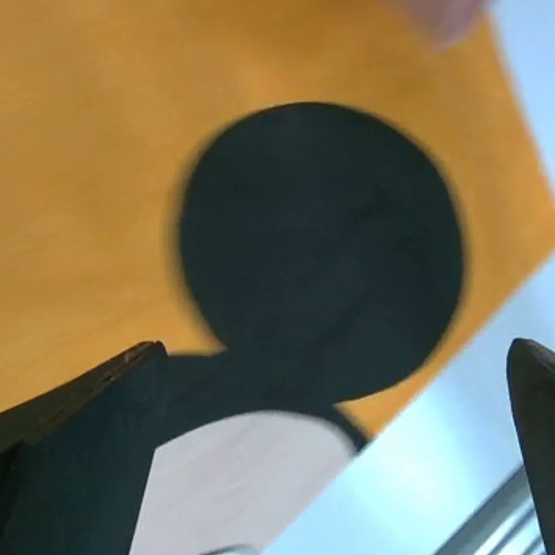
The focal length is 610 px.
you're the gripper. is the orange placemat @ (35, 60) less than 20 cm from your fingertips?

yes

